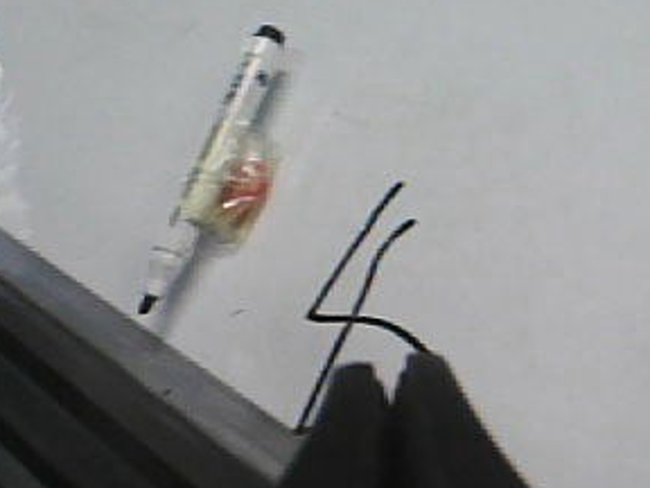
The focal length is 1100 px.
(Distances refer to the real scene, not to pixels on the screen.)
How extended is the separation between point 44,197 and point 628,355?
32.1 cm

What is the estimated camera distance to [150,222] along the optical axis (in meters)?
0.496

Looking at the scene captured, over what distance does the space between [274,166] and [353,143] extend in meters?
0.040

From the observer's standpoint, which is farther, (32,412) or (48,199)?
(32,412)

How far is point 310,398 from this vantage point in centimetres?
40.1

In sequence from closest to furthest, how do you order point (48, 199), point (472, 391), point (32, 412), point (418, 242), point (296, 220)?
point (472, 391)
point (418, 242)
point (296, 220)
point (48, 199)
point (32, 412)

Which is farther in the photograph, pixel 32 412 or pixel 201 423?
pixel 32 412

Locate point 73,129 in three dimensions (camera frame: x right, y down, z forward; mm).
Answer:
(-127, -58, 565)

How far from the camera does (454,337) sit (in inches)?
14.81

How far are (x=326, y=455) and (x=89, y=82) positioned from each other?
507 millimetres

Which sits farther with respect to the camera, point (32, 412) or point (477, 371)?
point (32, 412)

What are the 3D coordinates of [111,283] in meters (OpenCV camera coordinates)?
(-0.093, 0.017, 0.492)

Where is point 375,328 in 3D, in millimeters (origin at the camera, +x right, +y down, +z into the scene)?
(18, 30, 399)

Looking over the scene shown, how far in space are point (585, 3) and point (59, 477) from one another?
39.5cm

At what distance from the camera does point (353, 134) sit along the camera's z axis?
446mm

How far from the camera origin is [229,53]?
0.515 meters

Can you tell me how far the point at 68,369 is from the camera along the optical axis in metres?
0.508

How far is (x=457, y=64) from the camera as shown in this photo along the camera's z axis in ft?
1.407

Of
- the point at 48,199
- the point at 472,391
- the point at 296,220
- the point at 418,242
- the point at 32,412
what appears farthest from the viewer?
the point at 32,412

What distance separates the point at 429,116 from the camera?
16.77 inches

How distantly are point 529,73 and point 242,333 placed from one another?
14.8 cm

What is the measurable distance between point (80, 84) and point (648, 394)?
1.177ft

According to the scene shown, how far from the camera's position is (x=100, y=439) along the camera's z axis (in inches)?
23.31
